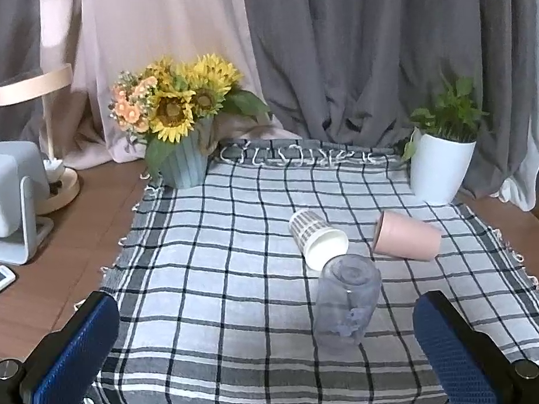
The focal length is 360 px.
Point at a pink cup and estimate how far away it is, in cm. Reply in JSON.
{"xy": [408, 235], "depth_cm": 54.1}
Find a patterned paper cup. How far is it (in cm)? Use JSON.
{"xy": [317, 238], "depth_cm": 52.2}
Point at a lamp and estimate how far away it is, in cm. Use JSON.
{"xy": [37, 85], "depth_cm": 54.8}
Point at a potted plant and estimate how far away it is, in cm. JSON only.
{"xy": [443, 153], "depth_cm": 65.4}
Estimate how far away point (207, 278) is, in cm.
52.8
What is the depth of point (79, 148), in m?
0.872
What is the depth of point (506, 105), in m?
0.633
